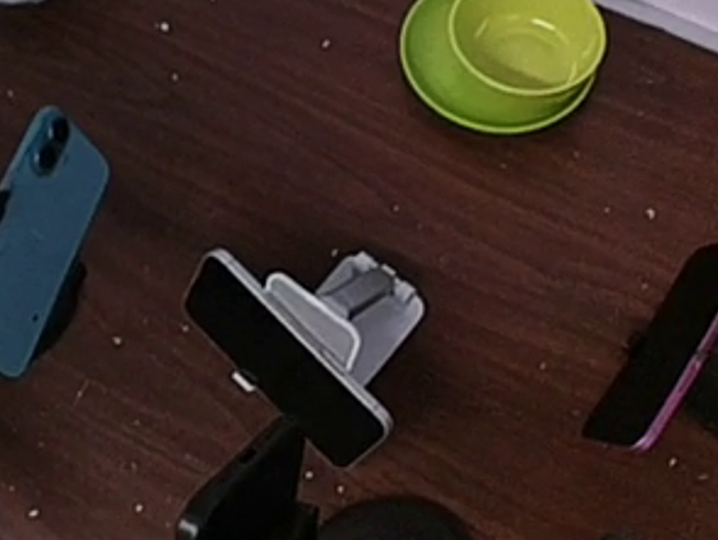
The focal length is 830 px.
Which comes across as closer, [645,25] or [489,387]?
[489,387]

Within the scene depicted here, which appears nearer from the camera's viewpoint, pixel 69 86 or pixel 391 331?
pixel 391 331

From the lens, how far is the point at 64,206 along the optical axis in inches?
17.73

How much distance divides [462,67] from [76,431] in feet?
1.186

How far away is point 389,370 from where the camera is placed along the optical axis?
534 millimetres

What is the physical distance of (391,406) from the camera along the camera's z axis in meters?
0.525

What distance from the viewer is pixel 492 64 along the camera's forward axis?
1.956 ft

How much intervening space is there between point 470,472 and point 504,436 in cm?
3.1

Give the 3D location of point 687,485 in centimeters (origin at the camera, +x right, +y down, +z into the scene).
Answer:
(21.1, 13.9, 49.3)

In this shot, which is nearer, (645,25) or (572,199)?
(572,199)

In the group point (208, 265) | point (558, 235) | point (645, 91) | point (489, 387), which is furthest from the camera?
point (645, 91)

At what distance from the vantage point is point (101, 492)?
1.665 ft

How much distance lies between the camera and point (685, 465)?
0.498 meters

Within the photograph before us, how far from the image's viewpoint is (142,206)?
589 mm

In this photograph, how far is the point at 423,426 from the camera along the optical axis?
0.518 m

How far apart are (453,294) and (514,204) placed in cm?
8.0

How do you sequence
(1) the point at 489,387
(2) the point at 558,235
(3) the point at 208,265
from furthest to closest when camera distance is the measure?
(2) the point at 558,235
(1) the point at 489,387
(3) the point at 208,265

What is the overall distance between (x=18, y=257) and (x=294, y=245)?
0.674 feet

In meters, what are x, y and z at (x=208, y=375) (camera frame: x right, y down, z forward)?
(-0.097, 0.070, 0.538)

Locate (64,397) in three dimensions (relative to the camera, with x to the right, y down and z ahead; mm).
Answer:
(-196, 89, 533)

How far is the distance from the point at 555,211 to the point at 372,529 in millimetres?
248

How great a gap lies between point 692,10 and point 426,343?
35.6 centimetres

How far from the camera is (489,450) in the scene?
511mm
